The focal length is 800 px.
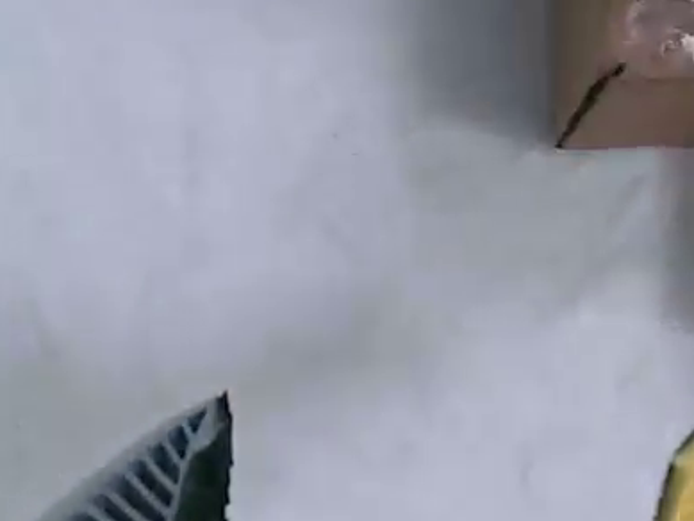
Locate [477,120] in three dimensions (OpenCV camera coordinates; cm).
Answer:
(3.4, -3.6, 21.5)

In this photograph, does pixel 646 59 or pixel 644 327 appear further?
pixel 644 327

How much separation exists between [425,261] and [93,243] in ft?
0.293

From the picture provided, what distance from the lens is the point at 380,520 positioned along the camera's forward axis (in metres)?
0.196

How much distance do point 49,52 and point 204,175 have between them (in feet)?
0.198

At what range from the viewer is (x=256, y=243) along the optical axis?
212 millimetres

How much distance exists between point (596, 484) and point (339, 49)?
13.0cm

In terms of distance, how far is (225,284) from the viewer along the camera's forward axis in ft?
0.689

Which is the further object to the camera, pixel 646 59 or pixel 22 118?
pixel 22 118

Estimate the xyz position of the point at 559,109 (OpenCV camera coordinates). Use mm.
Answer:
(52, -37, 204)

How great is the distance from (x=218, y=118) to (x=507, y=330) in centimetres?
9.6

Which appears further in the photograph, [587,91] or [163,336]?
[163,336]

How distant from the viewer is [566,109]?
0.194 meters

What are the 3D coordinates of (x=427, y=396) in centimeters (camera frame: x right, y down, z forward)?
(2.0, 3.4, 20.1)

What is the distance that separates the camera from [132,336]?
20.9cm

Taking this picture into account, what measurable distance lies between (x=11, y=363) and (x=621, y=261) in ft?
0.524

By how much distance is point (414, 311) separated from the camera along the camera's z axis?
20.5 cm

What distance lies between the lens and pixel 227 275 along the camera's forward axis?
21.1cm

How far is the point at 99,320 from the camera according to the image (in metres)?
0.210

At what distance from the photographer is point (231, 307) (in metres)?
0.209

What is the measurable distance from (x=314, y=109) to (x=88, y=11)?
0.073 meters
